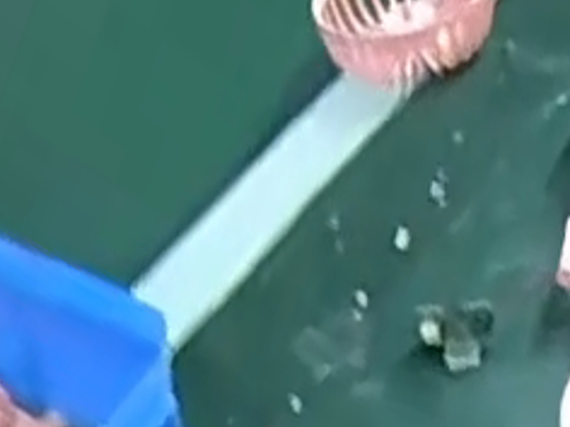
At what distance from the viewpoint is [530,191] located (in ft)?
2.04

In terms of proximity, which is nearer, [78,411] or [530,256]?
[78,411]

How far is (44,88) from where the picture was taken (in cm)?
177.9

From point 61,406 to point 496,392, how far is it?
0.535 feet

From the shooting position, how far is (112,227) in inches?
78.62

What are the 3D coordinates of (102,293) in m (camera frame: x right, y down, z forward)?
(-0.063, 0.028, 0.496)

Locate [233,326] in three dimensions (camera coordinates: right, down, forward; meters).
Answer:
(-0.021, 0.045, 0.568)

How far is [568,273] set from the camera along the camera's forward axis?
542 millimetres

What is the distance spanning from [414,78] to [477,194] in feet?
0.29

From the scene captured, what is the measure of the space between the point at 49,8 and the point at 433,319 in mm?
1209

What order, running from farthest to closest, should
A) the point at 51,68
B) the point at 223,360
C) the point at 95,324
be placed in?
the point at 51,68 → the point at 223,360 → the point at 95,324

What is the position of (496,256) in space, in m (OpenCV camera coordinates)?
(0.089, 0.018, 0.593)

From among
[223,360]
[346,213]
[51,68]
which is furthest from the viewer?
[51,68]

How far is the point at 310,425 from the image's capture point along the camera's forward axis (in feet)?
1.76

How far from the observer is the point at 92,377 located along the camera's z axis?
51.2 cm

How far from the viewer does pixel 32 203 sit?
1970mm

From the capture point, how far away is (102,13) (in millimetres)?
1657

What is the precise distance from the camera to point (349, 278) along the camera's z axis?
23.21 inches

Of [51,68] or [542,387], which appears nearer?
[542,387]

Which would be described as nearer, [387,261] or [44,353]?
[44,353]

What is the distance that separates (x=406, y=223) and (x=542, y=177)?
0.225 feet

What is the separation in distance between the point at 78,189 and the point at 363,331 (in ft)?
4.64
